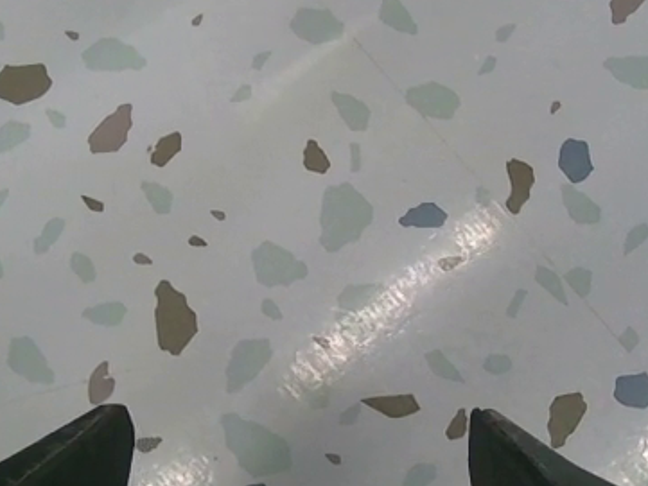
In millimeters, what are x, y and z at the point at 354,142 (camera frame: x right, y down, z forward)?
(11, -35, 249)

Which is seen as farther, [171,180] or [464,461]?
[171,180]

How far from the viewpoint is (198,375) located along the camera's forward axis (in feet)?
0.757

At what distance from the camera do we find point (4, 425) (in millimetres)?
228

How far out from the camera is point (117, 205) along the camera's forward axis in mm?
245

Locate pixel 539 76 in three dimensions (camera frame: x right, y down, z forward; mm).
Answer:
(77, -59, 254)

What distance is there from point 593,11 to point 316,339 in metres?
0.155

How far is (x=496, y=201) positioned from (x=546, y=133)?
31 millimetres

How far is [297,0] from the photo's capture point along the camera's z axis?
0.262 meters

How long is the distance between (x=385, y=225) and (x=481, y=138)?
1.82 inches

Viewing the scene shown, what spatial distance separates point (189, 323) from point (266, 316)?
2.6 centimetres

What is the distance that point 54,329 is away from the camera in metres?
0.235

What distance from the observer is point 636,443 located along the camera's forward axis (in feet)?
0.730

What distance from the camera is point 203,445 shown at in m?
0.225

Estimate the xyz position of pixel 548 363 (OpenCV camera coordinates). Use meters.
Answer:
(0.075, 0.040, 0.229)

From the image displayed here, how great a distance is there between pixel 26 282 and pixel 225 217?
71mm

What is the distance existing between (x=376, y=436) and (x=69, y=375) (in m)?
0.104

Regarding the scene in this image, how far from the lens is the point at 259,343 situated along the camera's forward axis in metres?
0.233

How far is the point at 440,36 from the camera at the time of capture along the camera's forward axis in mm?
258

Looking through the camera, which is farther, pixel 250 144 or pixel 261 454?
pixel 250 144

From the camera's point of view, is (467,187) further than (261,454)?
Yes
